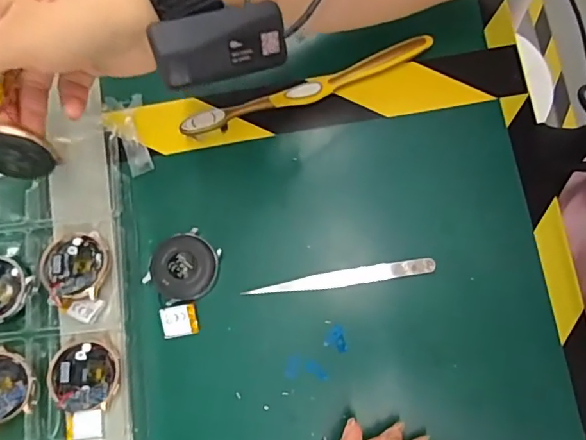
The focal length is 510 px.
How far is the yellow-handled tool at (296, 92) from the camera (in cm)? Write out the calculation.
Edge pixels: (181, 133), (431, 46)
True size across the view ~ 18.2 cm
Apparent size = sqrt((431 - 181)**2 + (133 - 46)**2) = 265 px
Depth = focal length * true size / apparent size = 510 * 18.2 / 265 = 35.0 cm
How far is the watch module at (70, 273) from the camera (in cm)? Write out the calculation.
Edge pixels: (81, 233), (82, 323)
True size across the view ~ 5.9 cm
Apparent size = sqrt((82 - 81)**2 + (323 - 233)**2) = 90 px
Depth = focal length * true size / apparent size = 510 * 5.9 / 90 = 33.4 cm
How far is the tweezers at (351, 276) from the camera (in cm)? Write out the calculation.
Edge pixels: (243, 294), (435, 263)
True size across the view ~ 12.9 cm
Apparent size = sqrt((435 - 243)**2 + (294 - 263)**2) = 194 px
Depth = focal length * true size / apparent size = 510 * 12.9 / 194 = 33.9 cm
